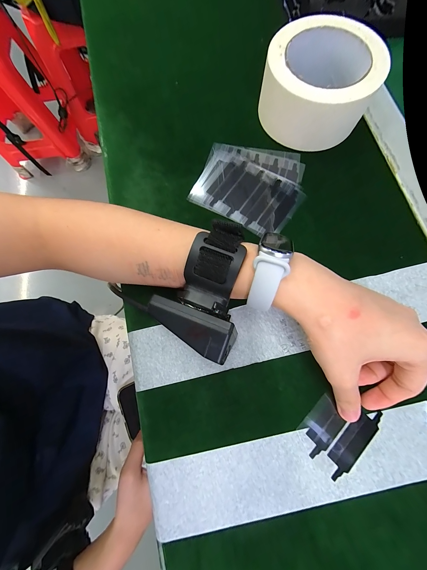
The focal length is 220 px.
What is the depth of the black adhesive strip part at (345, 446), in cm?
17.3
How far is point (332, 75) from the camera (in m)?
0.202
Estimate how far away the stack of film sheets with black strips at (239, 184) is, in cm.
23.5
